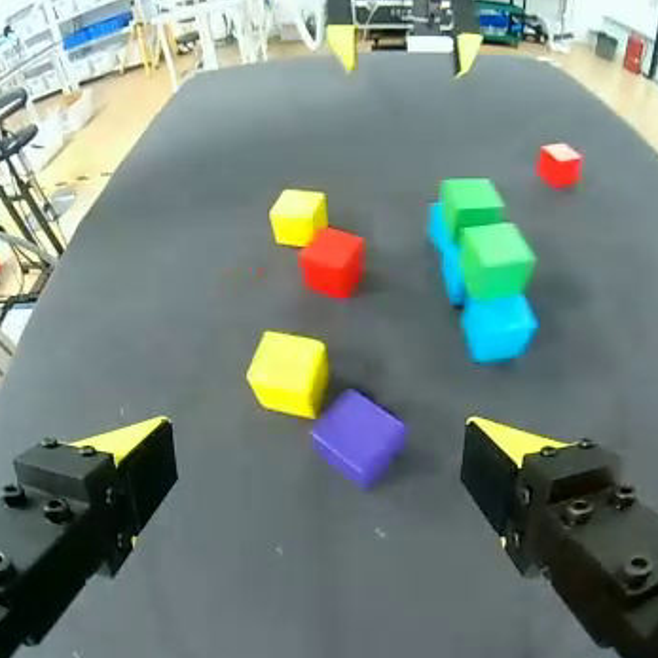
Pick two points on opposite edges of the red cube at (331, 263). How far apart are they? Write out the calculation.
True size ≈ 4.3 cm
Opposite edges: (331, 228), (331, 296)
Size in the image = 296 - 228 = 68 px
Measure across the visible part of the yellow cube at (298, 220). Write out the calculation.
True size ≈ 4.0 cm
Opposite edges: (298, 190), (298, 245)
Size in the image = 245 - 190 = 55 px
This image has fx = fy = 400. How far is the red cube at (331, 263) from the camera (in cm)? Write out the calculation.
Depth = focal length * true size / size in the image = 400 * 4.3 / 68 = 25.3 cm
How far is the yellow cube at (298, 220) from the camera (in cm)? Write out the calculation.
Depth = focal length * true size / size in the image = 400 * 4.0 / 55 = 29.1 cm
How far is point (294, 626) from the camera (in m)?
0.130
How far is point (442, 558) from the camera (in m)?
0.148
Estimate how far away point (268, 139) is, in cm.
41.3
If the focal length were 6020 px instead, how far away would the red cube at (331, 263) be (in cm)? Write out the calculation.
Depth = focal length * true size / size in the image = 6020 * 4.3 / 68 = 380.7 cm
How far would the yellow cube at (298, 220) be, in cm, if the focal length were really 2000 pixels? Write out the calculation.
Depth = focal length * true size / size in the image = 2000 * 4.0 / 55 = 145.5 cm
